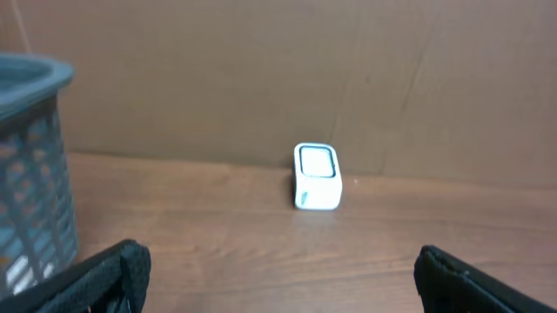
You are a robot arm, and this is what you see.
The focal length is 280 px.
gripper nearer the white barcode scanner vs the grey basket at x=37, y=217:
grey basket
